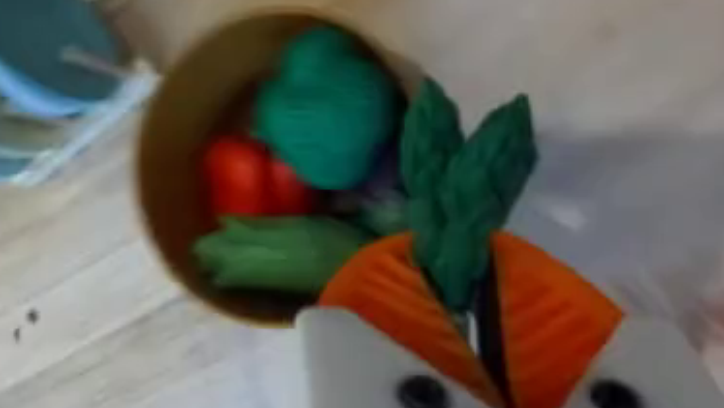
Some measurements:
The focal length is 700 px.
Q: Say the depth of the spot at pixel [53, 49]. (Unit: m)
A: About 0.366 m
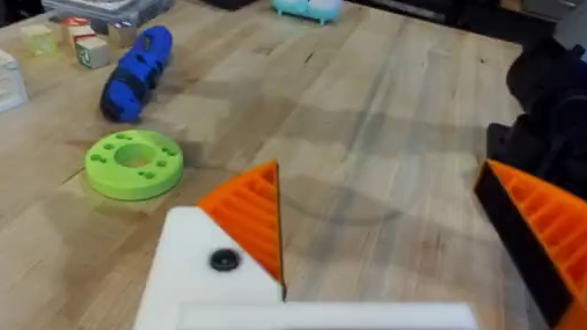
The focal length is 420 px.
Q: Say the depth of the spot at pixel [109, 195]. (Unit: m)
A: About 0.372 m
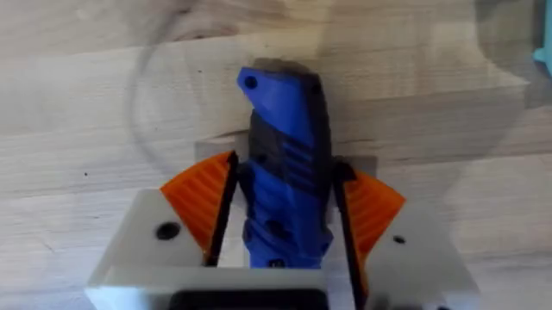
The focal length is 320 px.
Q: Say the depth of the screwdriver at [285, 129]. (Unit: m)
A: About 0.177 m
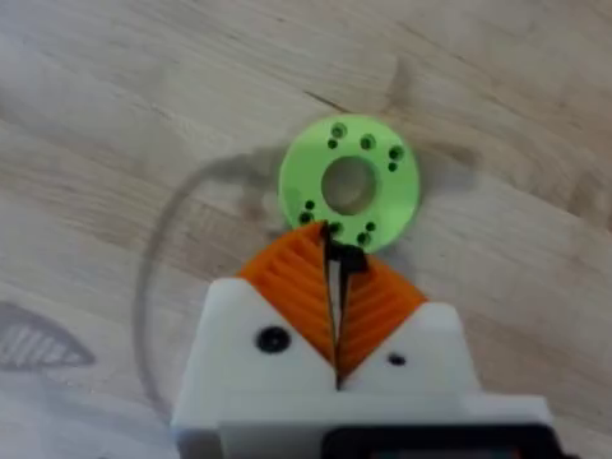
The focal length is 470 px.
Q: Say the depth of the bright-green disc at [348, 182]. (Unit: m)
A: About 0.300 m
